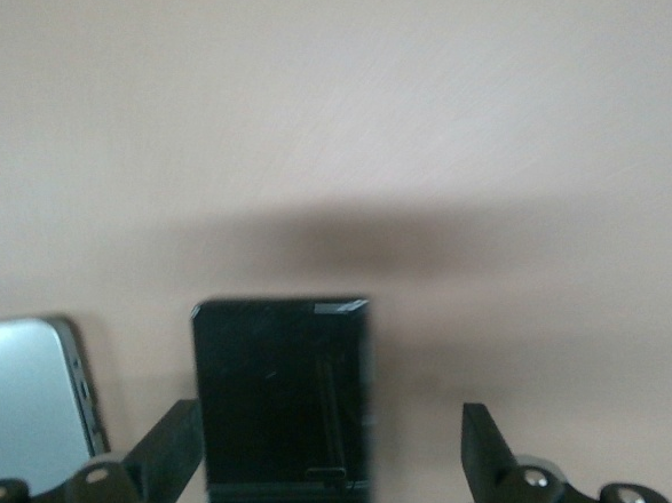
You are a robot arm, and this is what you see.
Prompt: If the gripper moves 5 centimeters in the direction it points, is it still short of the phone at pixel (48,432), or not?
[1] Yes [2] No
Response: 2

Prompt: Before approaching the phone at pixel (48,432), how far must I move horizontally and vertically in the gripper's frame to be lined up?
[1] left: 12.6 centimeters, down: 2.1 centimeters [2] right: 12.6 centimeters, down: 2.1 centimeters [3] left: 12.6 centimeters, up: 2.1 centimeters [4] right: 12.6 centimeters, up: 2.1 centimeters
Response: 1

